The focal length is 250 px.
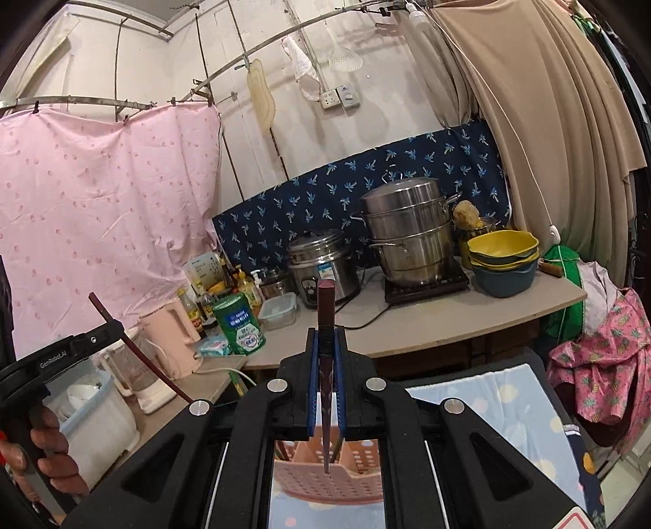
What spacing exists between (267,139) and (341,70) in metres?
0.537

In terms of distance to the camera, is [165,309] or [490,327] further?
[165,309]

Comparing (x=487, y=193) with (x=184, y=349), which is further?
(x=487, y=193)

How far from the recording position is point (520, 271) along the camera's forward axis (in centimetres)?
53.2

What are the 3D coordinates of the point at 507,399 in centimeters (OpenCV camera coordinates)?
(33.6, 23.5, 33.4)

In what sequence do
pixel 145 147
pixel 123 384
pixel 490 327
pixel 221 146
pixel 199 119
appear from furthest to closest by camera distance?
1. pixel 221 146
2. pixel 199 119
3. pixel 145 147
4. pixel 123 384
5. pixel 490 327

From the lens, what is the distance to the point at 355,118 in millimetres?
1032

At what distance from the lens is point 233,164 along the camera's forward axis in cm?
122.9

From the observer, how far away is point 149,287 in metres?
0.818

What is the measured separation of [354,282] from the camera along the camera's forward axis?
0.974 metres

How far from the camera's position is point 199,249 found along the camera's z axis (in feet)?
3.874

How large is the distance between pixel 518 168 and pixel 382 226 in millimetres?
645

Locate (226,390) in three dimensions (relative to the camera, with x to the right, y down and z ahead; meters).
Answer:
(-0.317, 0.370, 0.692)

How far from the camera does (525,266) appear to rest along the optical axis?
0.526m

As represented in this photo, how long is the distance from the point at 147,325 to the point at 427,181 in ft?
3.145

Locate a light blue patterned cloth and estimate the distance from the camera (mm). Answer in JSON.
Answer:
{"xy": [488, 399], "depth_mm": 359}

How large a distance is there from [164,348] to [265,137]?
3.556ft

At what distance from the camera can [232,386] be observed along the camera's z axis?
717 millimetres
